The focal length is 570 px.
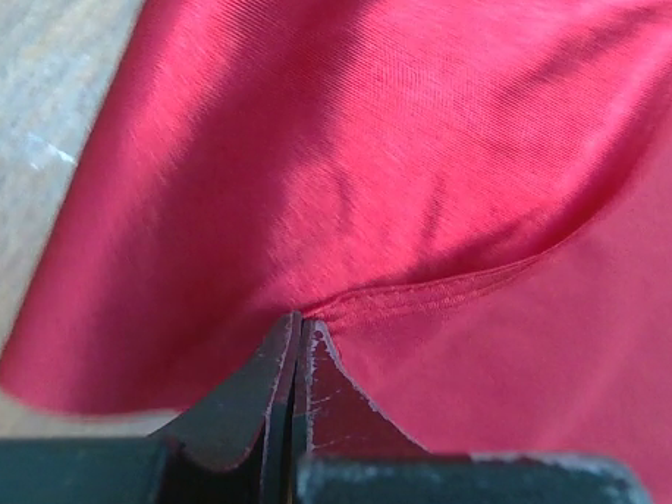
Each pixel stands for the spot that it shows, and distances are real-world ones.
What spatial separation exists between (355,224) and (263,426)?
7.4cm

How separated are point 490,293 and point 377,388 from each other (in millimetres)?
41

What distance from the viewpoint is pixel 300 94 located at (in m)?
0.14

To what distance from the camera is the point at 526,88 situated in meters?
0.14

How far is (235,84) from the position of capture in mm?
132

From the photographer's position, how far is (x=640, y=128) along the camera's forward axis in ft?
0.50

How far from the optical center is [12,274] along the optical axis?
140 millimetres

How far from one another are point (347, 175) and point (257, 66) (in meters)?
0.03

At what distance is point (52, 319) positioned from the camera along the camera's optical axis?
14.1cm

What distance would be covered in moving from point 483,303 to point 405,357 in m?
0.03

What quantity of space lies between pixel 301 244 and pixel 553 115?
2.88 inches

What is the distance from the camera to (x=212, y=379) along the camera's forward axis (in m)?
0.15

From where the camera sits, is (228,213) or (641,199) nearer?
(228,213)

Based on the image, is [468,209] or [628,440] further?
[628,440]

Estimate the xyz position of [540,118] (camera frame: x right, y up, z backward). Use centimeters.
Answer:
(5.3, 3.4, -14.6)

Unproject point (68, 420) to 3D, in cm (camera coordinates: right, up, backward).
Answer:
(-7.3, -4.6, -15.5)

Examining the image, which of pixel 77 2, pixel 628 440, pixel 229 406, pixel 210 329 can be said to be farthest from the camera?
pixel 628 440

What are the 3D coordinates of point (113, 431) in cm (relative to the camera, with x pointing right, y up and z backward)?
(-6.1, -4.9, -15.7)

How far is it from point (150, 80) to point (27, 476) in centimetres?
11.1

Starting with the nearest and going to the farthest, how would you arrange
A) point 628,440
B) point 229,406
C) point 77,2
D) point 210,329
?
point 229,406, point 77,2, point 210,329, point 628,440

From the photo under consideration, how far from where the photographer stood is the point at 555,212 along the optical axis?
0.16 metres

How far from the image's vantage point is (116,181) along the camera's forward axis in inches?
5.23
